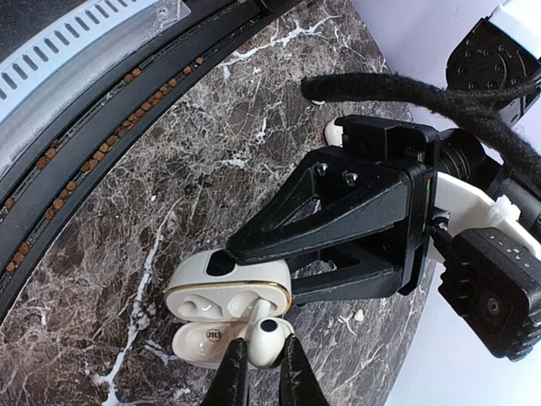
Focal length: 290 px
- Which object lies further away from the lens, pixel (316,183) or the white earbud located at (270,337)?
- That's pixel (316,183).
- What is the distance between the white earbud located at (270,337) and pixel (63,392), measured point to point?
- Roughly 8.3 inches in a straight line.
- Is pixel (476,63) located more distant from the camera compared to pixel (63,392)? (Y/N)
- N
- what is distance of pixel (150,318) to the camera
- Its depth is about 8.6 inches.
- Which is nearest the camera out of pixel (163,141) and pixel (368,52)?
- Pixel (163,141) is the nearer one.
